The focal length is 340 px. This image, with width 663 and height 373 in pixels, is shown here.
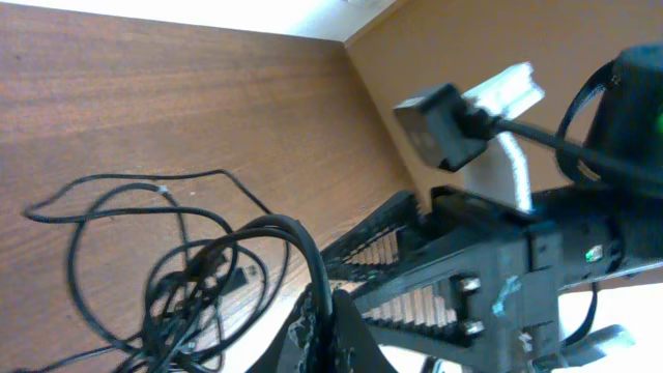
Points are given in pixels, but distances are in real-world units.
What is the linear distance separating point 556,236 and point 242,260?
1.216 feet

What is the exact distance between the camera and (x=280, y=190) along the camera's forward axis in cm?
54.0

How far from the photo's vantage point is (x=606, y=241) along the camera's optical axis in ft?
0.569

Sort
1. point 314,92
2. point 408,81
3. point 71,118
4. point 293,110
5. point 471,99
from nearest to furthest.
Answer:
point 471,99, point 71,118, point 293,110, point 314,92, point 408,81

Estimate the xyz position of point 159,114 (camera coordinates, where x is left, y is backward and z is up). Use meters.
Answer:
(0.220, -0.424, 0.092)

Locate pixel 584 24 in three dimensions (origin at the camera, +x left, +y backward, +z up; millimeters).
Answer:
(-535, -704, 345)

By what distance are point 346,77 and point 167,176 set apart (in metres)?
0.603

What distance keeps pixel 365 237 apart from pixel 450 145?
79mm

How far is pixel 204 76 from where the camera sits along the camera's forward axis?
1.668 feet

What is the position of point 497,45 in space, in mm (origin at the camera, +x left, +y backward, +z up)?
(-394, -796, 339)

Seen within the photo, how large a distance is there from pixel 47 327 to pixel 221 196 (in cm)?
22.2

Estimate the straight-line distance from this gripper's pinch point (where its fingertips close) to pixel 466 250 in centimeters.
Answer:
7.4

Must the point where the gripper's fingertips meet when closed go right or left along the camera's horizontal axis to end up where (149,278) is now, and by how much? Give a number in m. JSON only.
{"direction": "left", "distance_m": 0.188}

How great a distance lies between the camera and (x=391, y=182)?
2.791 ft

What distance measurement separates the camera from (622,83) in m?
0.155

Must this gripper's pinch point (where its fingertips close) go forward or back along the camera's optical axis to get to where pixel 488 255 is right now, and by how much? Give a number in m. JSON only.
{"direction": "forward", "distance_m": 0.045}

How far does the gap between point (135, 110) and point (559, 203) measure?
435mm

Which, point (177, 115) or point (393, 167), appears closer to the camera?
point (177, 115)

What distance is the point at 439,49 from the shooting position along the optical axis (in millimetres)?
860

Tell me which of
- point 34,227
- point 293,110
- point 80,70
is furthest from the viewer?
point 293,110

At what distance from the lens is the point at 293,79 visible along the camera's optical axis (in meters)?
0.689

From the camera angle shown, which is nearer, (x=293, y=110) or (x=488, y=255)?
(x=488, y=255)

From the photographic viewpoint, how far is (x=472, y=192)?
192mm

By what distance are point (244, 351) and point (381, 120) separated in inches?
28.50

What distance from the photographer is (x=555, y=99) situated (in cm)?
76.6

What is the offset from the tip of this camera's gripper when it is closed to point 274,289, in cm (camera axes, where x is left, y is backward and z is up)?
(7.9, -36.4, -10.6)

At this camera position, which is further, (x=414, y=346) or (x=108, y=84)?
(x=108, y=84)
